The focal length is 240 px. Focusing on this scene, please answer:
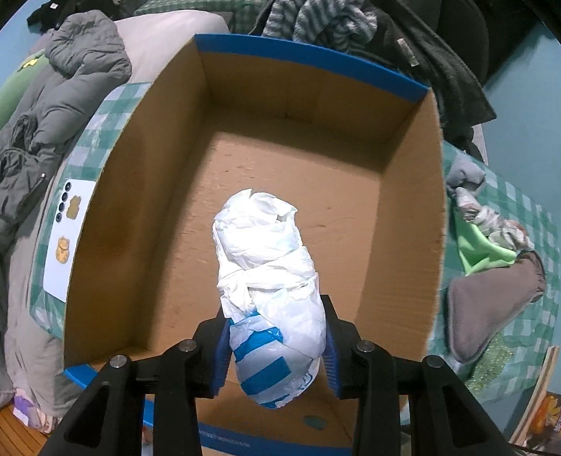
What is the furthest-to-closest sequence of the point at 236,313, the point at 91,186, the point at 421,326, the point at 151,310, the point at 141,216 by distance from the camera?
1. the point at 91,186
2. the point at 151,310
3. the point at 141,216
4. the point at 421,326
5. the point at 236,313

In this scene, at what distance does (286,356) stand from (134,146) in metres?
0.177

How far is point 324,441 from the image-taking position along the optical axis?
0.120 metres

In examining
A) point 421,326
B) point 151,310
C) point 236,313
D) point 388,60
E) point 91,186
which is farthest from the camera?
point 388,60

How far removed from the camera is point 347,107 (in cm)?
21.8

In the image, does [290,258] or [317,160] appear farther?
[317,160]

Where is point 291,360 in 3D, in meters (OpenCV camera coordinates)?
(0.004, 0.046, 0.074)

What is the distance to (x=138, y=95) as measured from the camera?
0.270 m

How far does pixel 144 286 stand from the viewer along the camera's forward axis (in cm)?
21.3

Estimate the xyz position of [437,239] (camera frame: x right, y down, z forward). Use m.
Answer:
(0.101, 0.006, 0.129)

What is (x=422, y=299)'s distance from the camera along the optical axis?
12.8cm

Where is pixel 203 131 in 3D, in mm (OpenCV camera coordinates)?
(-90, -115, 255)

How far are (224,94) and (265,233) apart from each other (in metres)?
0.226

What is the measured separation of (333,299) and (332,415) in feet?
0.383

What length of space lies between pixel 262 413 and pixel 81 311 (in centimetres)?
16.2

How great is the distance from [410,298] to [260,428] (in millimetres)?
142

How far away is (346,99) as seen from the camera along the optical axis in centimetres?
20.7

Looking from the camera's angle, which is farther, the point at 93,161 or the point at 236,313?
the point at 93,161

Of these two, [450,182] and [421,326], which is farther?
[450,182]

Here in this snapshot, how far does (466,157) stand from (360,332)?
1.003 feet

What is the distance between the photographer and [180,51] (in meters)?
0.155

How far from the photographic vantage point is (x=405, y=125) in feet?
0.668

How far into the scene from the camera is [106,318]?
0.151 metres
